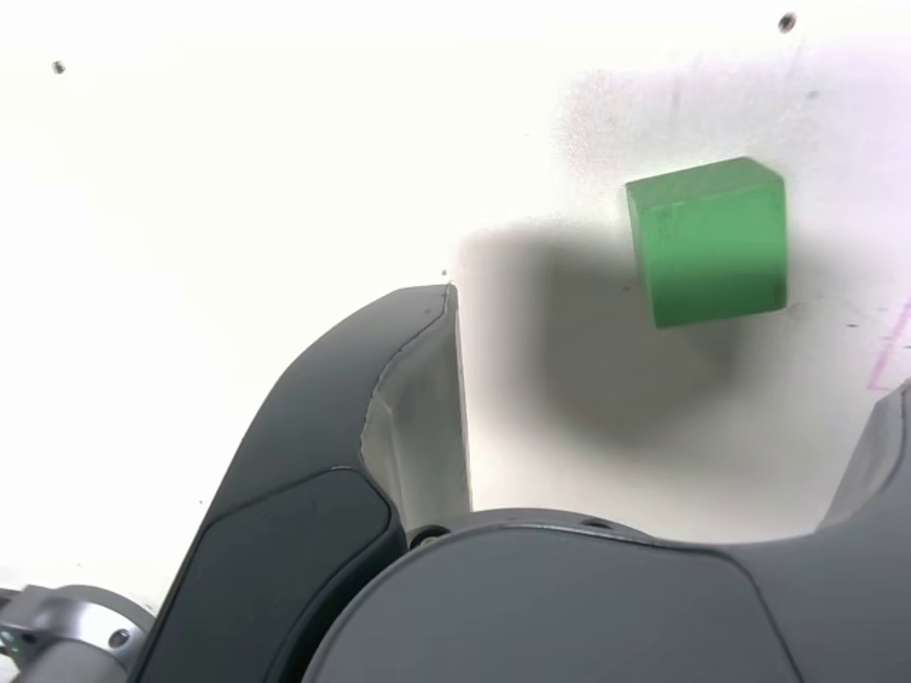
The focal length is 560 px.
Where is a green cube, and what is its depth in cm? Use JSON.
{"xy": [709, 242], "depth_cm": 16.1}
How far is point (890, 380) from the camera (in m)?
0.209
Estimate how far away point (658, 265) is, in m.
0.168
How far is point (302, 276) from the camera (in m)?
0.238
